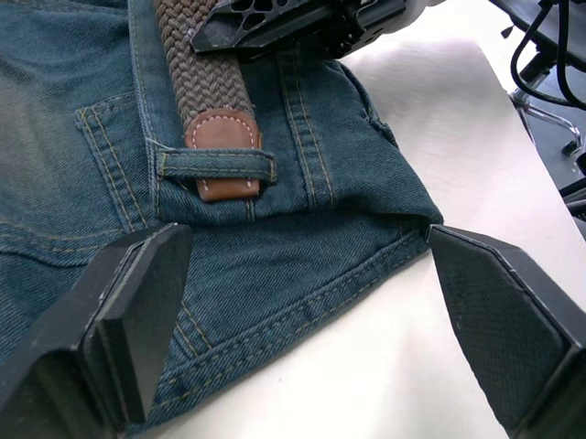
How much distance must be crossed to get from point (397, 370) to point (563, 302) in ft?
0.27

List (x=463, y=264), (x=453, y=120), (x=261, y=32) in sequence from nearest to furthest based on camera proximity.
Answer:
1. (x=463, y=264)
2. (x=261, y=32)
3. (x=453, y=120)

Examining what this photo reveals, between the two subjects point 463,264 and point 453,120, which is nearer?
point 463,264

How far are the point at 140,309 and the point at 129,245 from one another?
1.6 cm

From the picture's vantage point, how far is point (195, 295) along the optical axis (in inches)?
5.00

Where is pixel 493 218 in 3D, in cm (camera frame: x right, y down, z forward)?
(10.3, 0.0, 18.3)

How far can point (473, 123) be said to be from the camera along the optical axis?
0.738ft

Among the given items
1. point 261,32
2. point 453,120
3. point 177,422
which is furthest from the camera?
point 453,120

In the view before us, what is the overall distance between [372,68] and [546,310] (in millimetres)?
218

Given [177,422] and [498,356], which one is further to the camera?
[177,422]

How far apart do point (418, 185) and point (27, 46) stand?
214 mm

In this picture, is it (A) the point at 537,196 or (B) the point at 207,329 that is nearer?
(B) the point at 207,329

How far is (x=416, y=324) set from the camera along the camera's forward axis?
14.3 centimetres

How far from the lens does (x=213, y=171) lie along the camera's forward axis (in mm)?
139

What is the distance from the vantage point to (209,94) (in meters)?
0.15

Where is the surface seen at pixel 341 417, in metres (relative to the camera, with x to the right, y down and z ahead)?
(0.017, 0.068, 0.122)

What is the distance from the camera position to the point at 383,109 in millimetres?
222

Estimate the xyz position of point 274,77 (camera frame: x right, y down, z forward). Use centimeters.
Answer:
(-0.9, -7.0, 17.8)

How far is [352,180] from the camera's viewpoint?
14.8 centimetres

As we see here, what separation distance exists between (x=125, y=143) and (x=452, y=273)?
0.14 meters

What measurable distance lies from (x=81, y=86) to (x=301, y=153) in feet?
0.39

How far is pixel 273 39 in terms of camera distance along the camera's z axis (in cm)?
16.4

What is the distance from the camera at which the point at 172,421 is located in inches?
4.54
